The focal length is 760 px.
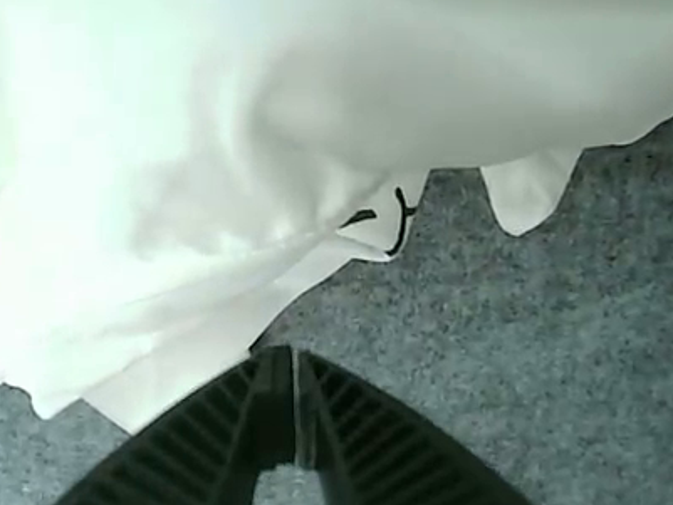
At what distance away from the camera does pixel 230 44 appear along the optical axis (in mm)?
135

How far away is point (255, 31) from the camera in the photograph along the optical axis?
0.134 meters

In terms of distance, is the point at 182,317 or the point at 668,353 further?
the point at 668,353

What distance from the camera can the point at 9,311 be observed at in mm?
179

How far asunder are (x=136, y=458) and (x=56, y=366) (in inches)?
3.65

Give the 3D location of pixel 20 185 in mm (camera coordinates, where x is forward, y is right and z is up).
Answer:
(172, -71, 15)

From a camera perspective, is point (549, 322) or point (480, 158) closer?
point (480, 158)

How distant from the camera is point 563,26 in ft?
0.483

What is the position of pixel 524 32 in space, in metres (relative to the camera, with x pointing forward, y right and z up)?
(0.146, 0.036, 0.043)

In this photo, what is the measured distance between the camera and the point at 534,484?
0.738 feet

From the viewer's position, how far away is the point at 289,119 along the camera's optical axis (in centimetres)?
14.1

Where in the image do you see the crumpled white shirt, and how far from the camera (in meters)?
(219, 88), 0.138 meters

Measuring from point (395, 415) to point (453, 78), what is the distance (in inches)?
2.63

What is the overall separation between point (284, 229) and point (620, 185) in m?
0.091

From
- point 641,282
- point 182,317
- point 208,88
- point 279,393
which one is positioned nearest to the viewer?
point 279,393

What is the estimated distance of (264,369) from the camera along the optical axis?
4.76 inches

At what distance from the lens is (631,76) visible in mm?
153

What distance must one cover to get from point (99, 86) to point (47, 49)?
1.5cm
